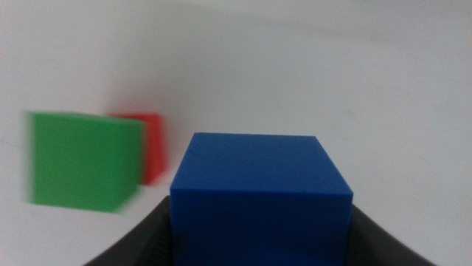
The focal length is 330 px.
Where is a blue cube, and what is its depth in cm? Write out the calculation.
Location: (259, 193)
Endpoints: (170, 199), (352, 199)
Span in the image = 352 − 170 = 182 px
Physical span ≈ 5.2 cm
Distance = focal length × physical span ÷ span in the image = 330 × 5.2 ÷ 182 = 9.4 cm
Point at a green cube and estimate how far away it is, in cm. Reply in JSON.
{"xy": [81, 160], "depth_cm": 16.9}
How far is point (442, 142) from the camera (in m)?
0.29
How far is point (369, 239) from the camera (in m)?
0.09
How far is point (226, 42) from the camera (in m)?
0.29
